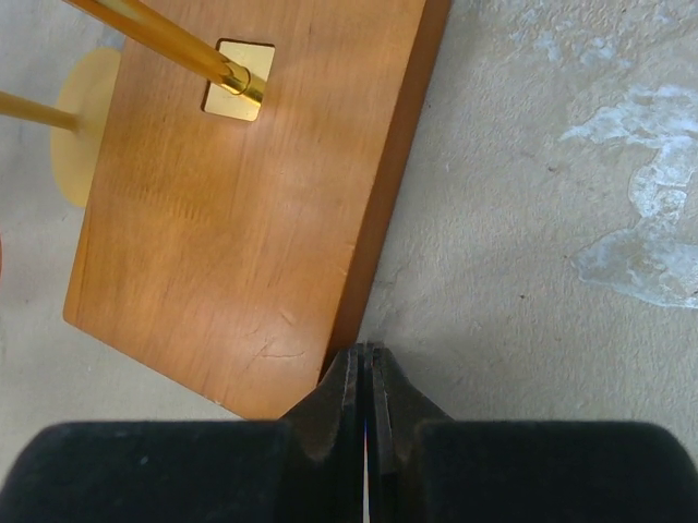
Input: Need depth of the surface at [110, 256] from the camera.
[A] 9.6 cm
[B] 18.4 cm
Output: [B]
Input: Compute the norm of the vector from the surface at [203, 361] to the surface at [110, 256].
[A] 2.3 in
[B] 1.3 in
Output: [A]
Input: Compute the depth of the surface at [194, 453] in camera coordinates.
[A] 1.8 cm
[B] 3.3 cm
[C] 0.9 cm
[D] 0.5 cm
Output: [B]
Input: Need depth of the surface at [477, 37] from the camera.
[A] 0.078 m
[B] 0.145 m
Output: [B]
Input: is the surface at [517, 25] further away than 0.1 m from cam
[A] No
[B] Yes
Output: [B]
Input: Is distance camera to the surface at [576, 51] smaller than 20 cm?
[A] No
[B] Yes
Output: [B]
